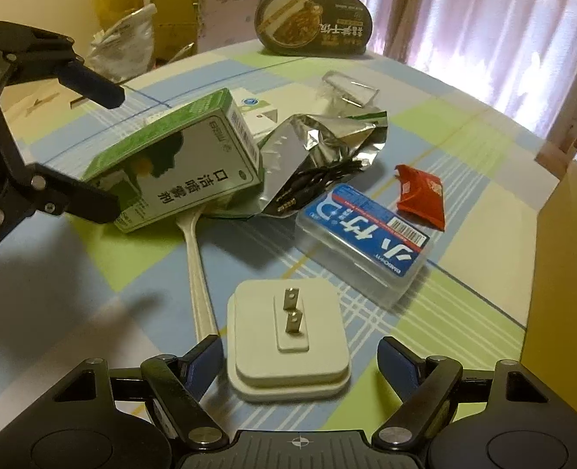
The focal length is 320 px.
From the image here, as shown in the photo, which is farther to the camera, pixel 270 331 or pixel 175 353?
pixel 175 353

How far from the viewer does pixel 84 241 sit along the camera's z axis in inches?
8.40

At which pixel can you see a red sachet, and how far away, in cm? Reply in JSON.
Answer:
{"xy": [422, 195], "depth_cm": 25.4}

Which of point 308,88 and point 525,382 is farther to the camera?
point 308,88

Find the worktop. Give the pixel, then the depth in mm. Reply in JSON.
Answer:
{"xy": [452, 311], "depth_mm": 199}

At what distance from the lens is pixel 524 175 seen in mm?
339

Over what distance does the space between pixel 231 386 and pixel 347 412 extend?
63 mm

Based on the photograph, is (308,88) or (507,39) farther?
(507,39)

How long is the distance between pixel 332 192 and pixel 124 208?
0.14 metres

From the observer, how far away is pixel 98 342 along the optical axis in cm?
16.3

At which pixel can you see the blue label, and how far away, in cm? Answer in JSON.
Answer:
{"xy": [366, 241], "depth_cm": 19.4}

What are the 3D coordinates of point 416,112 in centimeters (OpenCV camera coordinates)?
(17.5, -17.2, 40.4)

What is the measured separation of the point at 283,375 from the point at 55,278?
18.0 cm

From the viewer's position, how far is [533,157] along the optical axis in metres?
0.38

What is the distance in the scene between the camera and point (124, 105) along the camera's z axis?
36.9 centimetres

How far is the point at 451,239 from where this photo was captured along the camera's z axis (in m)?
0.25

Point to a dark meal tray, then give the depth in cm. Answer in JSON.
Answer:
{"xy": [313, 23], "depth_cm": 47.8}

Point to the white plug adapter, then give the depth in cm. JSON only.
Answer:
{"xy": [290, 336], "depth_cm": 13.3}

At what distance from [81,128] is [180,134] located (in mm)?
268

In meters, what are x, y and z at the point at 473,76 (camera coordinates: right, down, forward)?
(0.779, -0.699, 1.113)

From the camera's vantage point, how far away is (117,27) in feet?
2.75

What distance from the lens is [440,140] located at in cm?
35.9
